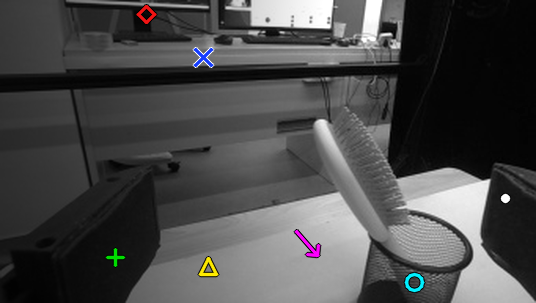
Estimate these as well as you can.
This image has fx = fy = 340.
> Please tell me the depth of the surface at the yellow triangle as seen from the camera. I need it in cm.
39.8 cm.
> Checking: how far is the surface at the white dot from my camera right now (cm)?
8.1 cm.
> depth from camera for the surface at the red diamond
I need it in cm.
164.8 cm.
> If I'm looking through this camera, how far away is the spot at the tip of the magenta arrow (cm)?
41.9 cm.
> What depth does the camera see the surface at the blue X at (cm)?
130.7 cm.
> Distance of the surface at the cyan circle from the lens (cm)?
27.3 cm.
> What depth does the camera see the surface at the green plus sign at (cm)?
7.2 cm.
